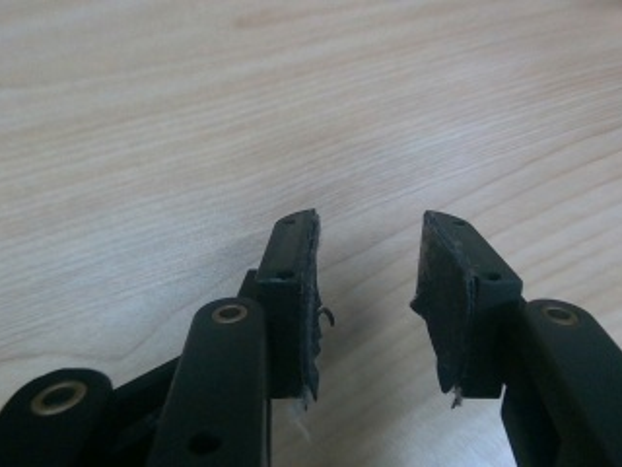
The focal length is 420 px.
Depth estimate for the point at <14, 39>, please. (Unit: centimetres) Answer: 16.1 cm.
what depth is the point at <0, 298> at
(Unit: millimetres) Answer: 125 mm.
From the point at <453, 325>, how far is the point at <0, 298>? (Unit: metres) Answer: 0.125 m.
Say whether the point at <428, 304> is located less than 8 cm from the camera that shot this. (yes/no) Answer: No.
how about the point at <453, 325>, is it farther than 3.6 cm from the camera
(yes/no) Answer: Yes.
